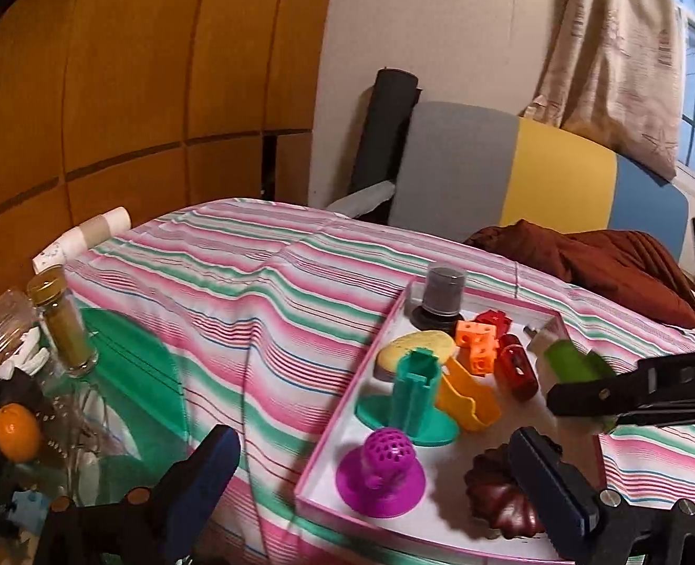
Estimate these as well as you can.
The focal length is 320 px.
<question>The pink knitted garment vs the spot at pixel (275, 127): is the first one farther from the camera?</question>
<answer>I don't see a pink knitted garment.</answer>
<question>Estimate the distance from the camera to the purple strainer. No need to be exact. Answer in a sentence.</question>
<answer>I'd estimate 15 cm.</answer>
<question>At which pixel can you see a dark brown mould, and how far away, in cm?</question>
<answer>(497, 495), 13 cm</answer>
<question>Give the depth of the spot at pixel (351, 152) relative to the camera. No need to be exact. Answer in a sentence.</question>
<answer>That's 142 cm.</answer>
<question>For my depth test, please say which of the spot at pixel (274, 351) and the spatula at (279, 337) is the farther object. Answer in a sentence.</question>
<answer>I can't find the spatula in this picture.</answer>
